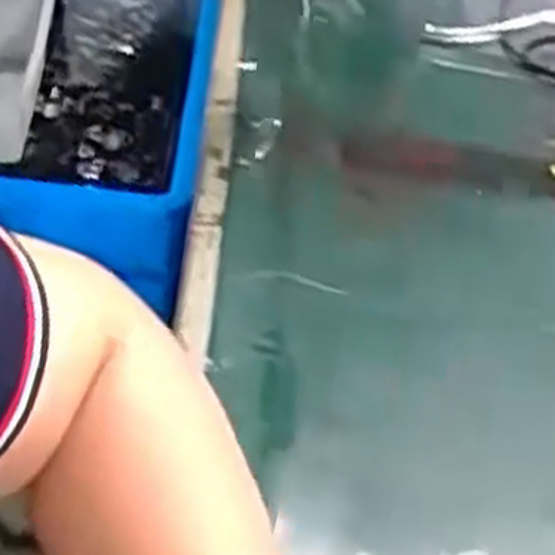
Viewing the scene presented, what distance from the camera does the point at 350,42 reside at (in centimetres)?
90.5

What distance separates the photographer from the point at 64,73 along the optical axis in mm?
1076

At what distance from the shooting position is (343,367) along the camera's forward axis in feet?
2.048

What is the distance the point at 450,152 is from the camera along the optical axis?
831 millimetres

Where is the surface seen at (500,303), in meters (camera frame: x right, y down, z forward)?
(0.139, 0.016, 0.688)

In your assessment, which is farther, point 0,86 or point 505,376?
point 0,86

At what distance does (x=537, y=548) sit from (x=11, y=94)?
690 millimetres

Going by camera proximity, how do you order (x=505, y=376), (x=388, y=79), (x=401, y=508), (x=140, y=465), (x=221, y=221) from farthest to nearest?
(x=388, y=79) > (x=221, y=221) > (x=505, y=376) > (x=401, y=508) > (x=140, y=465)

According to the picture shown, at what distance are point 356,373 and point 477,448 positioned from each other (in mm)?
78

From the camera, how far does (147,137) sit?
3.360ft

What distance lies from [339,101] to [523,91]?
5.86 inches

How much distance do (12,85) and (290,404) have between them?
1.872 feet

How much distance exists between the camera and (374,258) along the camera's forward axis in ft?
2.300

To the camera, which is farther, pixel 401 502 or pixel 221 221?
pixel 221 221

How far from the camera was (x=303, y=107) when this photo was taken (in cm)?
88.1

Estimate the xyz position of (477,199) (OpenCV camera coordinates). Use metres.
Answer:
(0.139, -0.054, 0.775)

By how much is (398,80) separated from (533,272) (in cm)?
25.0

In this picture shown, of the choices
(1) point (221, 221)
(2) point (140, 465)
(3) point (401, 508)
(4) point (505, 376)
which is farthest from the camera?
(1) point (221, 221)

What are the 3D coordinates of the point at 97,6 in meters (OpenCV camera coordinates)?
(-0.174, -0.261, 1.059)

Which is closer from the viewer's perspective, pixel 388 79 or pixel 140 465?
pixel 140 465

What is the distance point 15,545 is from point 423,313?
764 millimetres

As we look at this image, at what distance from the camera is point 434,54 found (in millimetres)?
931

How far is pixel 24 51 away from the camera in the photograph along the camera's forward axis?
1029 millimetres
